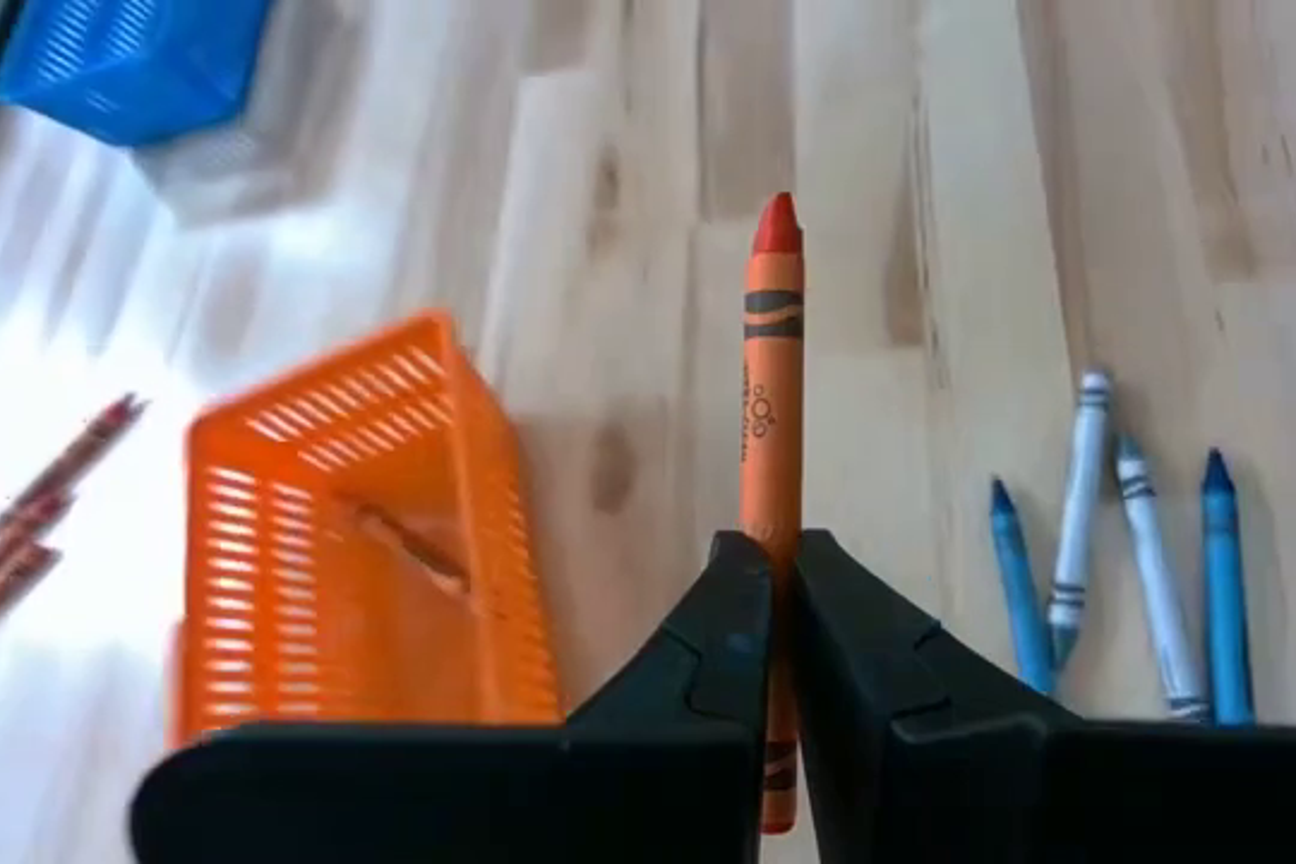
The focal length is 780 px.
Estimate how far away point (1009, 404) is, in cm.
24.9
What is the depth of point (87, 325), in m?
0.406
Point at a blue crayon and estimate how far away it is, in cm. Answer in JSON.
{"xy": [1028, 632], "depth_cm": 22.0}
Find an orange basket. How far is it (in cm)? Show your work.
Position in the image: (330, 634)
Opposite edges: (189, 535), (524, 517)
Apparent size = √((524 − 189)² + (535 − 517)²) = 335 px
Physical size ≈ 11.3 cm
Distance = focal length × physical size ÷ apparent size = 780 × 11.3 ÷ 335 = 26.3 cm
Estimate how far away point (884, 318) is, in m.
0.272
